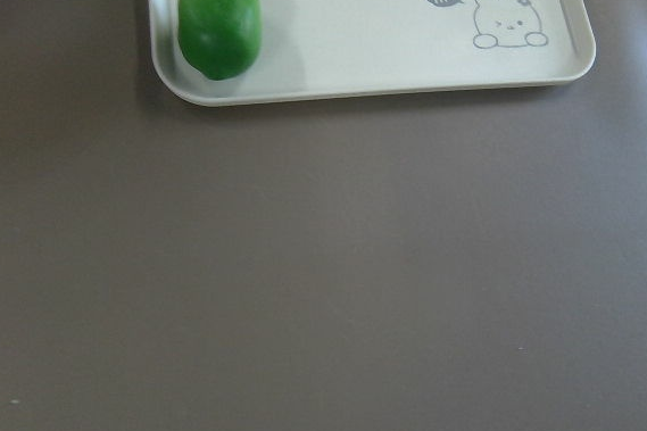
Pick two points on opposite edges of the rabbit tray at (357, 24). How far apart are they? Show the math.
Real span ≈ 30.9 cm
Opposite edges: (151, 30), (590, 30)
Span in the image = 590 − 151 = 439 px
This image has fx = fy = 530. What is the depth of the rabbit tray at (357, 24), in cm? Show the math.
Distance from the camera = focal length × real span / span in the image = 530 × 30.9 / 439 = 37.3 cm
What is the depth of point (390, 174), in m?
0.342
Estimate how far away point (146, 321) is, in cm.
29.3
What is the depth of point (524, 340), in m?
0.330
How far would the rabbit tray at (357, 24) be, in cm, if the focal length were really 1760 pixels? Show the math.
Distance from the camera = focal length × real span / span in the image = 1760 × 30.9 / 439 = 123.9 cm
